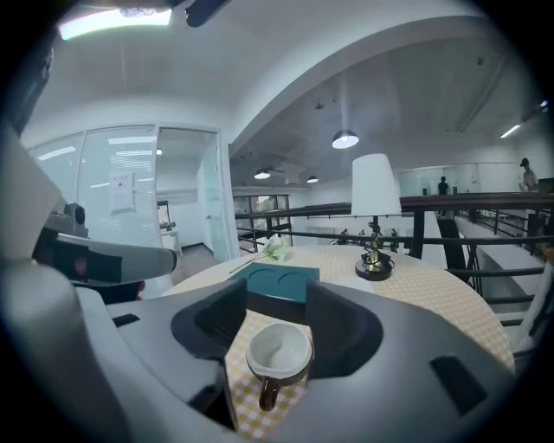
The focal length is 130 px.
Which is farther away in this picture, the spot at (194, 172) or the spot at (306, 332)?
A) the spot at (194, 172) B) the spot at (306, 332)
A
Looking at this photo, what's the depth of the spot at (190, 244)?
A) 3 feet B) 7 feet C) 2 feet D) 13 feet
D
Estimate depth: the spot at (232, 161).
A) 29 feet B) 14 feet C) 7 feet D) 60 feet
B
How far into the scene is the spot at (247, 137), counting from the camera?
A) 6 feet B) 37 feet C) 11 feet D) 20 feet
A
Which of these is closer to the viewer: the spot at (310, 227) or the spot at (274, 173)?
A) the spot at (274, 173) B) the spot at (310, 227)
A
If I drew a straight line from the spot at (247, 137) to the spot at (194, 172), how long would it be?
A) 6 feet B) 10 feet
B
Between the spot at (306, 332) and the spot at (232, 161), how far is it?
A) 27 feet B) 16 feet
B
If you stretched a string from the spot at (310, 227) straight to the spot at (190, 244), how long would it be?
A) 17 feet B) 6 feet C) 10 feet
A
